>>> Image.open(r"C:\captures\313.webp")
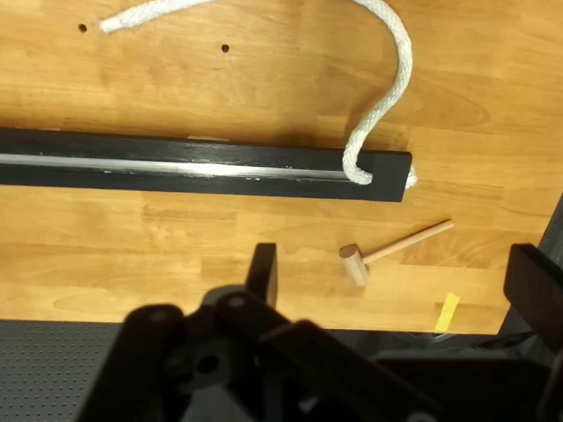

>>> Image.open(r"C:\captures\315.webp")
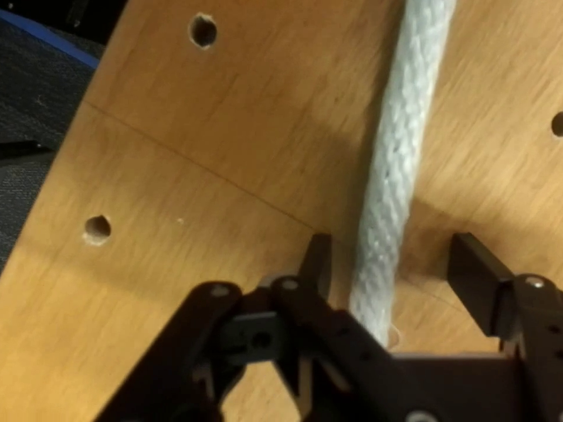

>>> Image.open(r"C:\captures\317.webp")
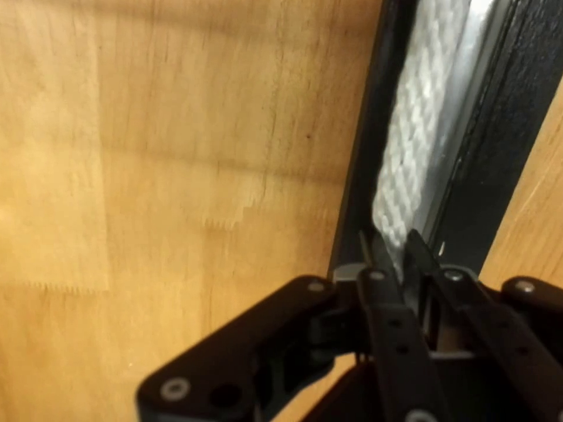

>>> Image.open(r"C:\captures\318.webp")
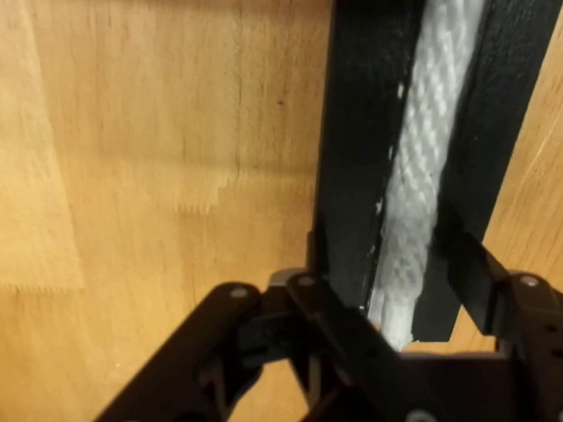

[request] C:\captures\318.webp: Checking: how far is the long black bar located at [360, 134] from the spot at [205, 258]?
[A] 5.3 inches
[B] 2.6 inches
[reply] A
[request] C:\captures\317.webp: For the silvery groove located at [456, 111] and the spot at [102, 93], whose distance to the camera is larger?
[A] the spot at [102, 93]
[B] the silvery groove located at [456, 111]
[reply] A
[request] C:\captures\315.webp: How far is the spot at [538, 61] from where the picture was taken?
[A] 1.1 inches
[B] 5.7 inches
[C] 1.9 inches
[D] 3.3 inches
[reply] B
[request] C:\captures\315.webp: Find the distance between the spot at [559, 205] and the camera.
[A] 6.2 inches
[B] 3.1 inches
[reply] A
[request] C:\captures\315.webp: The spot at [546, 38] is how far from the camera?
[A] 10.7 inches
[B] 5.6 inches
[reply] B
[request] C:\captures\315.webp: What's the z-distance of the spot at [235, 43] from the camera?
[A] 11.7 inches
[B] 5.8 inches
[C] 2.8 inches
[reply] B
